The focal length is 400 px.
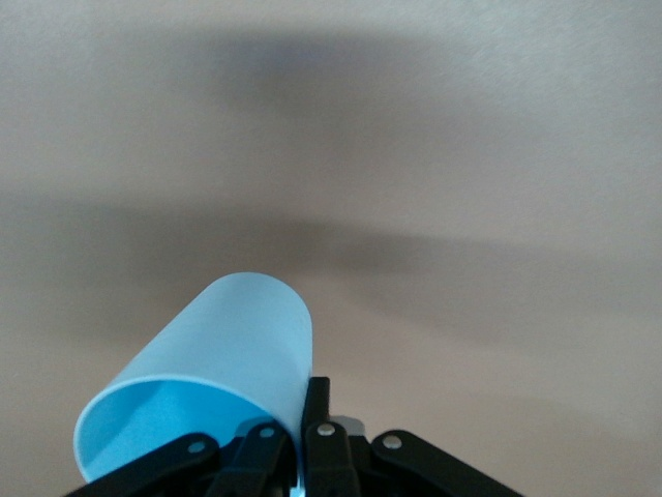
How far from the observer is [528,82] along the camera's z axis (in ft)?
0.65

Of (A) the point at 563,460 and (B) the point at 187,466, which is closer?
(B) the point at 187,466

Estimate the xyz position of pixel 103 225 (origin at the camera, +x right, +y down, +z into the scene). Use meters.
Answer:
(-0.157, -0.017, 0.272)

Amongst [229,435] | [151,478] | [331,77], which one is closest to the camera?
[151,478]

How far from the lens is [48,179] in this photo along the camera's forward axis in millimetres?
262

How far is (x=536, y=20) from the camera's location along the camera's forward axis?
0.609ft

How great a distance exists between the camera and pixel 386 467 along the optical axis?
0.340 feet

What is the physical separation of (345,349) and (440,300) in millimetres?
78

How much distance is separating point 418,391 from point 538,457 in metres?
0.11

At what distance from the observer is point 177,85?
22.3cm

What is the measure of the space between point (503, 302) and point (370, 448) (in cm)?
17.7

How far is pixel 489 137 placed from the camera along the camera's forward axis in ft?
0.70

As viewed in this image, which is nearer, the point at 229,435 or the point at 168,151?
the point at 229,435

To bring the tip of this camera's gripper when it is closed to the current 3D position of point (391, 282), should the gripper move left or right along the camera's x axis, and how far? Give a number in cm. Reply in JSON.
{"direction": "right", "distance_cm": 4.8}

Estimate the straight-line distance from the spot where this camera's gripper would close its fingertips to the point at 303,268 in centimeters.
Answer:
11.2

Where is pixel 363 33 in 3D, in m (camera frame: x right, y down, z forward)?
(0.015, -0.108, 0.198)

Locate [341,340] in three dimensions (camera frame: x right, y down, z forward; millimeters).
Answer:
(6, 64, 287)

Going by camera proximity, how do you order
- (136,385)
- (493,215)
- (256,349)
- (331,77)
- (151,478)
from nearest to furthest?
(151,478) < (256,349) < (136,385) < (331,77) < (493,215)

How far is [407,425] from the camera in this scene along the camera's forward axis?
317 millimetres

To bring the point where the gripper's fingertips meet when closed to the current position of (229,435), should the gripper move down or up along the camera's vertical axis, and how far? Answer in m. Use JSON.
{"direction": "down", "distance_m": 0.023}

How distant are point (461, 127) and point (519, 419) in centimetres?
22.3

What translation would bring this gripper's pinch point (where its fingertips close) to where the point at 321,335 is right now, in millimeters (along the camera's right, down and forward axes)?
(2, 2, 124)

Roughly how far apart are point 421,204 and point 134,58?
180mm

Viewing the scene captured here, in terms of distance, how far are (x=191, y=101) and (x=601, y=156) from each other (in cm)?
22.5

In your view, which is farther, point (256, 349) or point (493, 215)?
point (493, 215)

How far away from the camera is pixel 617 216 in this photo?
221 mm

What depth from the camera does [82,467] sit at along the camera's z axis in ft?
0.44
